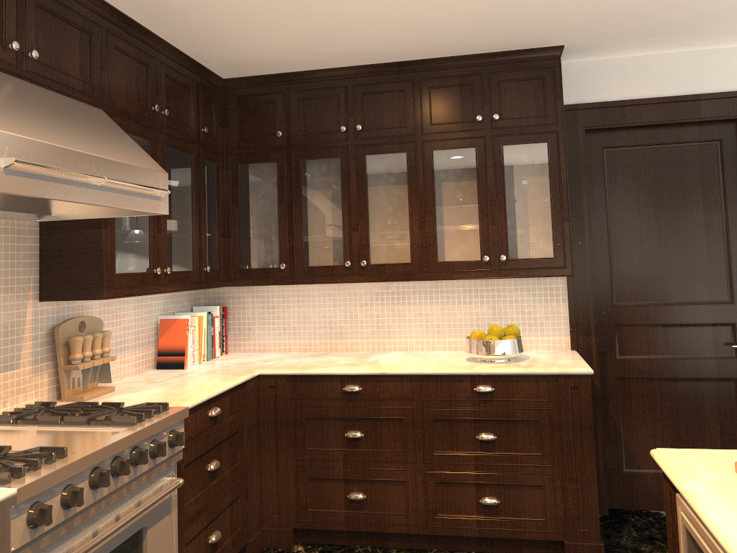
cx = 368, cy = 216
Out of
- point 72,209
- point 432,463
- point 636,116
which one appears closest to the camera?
point 72,209

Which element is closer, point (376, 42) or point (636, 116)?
point (376, 42)

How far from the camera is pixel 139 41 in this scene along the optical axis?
9.74ft

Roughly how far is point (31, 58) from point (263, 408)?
2.02 metres

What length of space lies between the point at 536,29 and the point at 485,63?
415 millimetres

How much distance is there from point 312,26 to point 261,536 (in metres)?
2.58

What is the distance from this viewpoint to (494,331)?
335 centimetres

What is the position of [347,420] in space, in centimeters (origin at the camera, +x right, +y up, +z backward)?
(-11, -105, -328)

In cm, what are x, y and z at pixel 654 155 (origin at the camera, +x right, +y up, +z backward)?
(167, 35, -372)

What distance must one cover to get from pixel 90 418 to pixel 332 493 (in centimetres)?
147

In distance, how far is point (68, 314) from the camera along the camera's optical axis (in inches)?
111

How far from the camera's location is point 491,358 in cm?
325

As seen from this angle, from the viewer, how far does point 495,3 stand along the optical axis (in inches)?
113

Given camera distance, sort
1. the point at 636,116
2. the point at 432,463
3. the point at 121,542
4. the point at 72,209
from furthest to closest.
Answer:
the point at 636,116 → the point at 432,463 → the point at 72,209 → the point at 121,542

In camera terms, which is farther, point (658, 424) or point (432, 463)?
point (658, 424)

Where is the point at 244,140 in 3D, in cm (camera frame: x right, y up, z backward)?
(-74, 45, -381)

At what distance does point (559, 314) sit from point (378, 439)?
1.28m

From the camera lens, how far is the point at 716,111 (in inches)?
141

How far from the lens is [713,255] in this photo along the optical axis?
3.62m

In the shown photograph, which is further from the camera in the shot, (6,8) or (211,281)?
(211,281)

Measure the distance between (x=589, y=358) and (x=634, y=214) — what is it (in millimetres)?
874

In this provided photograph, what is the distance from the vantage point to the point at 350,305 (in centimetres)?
392

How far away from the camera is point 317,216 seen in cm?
369
